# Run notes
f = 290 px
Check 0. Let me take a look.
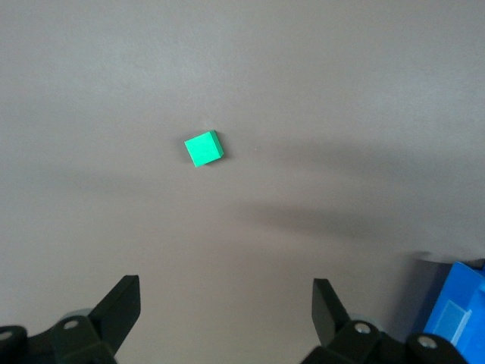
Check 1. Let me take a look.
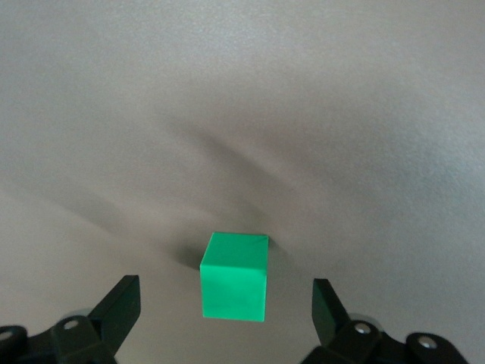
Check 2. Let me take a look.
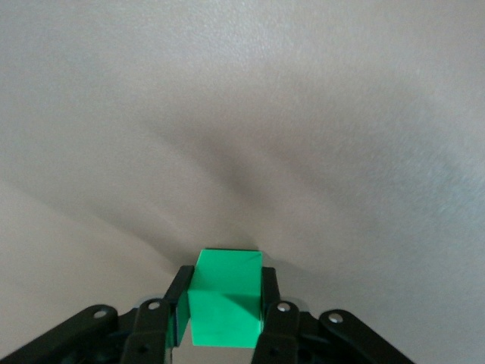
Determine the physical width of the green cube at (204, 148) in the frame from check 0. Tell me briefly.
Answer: Approximately 40mm.
